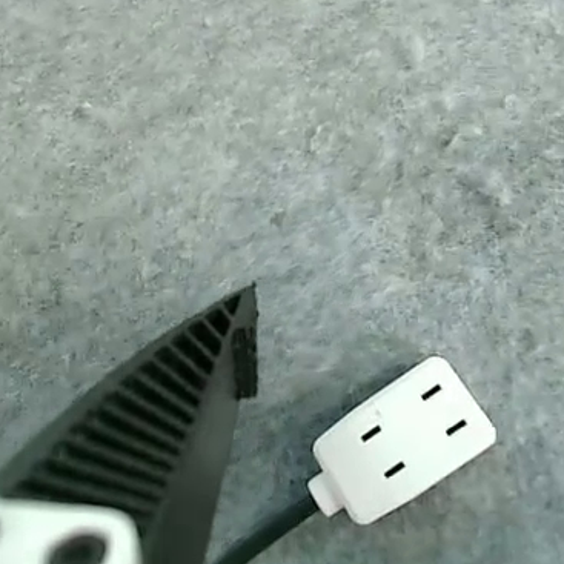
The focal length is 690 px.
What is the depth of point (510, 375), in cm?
21.9
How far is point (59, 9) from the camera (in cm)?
32.3
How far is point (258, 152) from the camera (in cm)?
27.1
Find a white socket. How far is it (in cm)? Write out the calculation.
Pixel: (404, 441)
Endpoints: (316, 500), (470, 394)
Size in the image = sqrt((470 - 316)**2 + (500 - 394)**2) = 187 px
Actual size ~ 5.5 cm
Distance = focal length * actual size / size in the image = 690 * 5.5 / 187 = 20.3 cm
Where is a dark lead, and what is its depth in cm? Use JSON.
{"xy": [268, 535], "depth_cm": 21.3}
